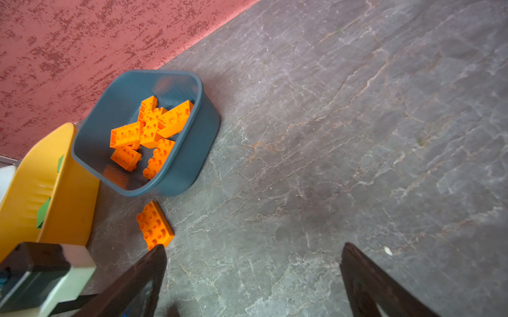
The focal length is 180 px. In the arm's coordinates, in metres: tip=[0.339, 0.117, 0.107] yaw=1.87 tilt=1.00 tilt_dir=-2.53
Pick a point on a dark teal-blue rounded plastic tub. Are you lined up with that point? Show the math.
Dark teal-blue rounded plastic tub: pixel (175, 86)
Spot straight below the gripper: (291, 252)
Error right in the picture ≈ -0.150 m
Error up in the picture ≈ 0.221 m
Picture right, in the arm's axes = (cos(yaw), sin(yaw)) = (cos(1.87), sin(1.87)) = (-0.295, 0.956)
Picture up, in the arm's axes = (-sin(yaw), cos(yaw)) = (-0.956, -0.295)
Move = error right · picture right + error up · picture up = -0.150 · (-0.295, 0.956) + 0.221 · (-0.956, -0.295) = (-0.167, -0.209) m
Goal = tip + move = (0.339, 0.117) + (-0.167, -0.209) = (0.172, -0.092) m
Length of the move = √((-0.167)² + (-0.209)²) = 0.268 m
Lined up (within 0.02 m)? 0.268 ≥ 0.02, so no
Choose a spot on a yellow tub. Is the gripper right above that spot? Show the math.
Yellow tub: pixel (71, 186)
Spot straight below the gripper: (291, 252)
Error right in the picture ≈ -0.324 m
Error up in the picture ≈ 0.086 m
Picture right, in the arm's axes = (cos(yaw), sin(yaw)) = (cos(1.87), sin(1.87)) = (-0.295, 0.956)
Picture up, in the arm's axes = (-sin(yaw), cos(yaw)) = (-0.956, -0.295)
Move = error right · picture right + error up · picture up = -0.324 · (-0.295, 0.956) + 0.086 · (-0.956, -0.295) = (0.013, -0.335) m
Goal = tip + move = (0.339, 0.117) + (0.013, -0.335) = (0.352, -0.218) m
Length of the move = √(0.013² + (-0.335)²) = 0.335 m
Lined up (within 0.02 m)? 0.335 ≥ 0.02, so no
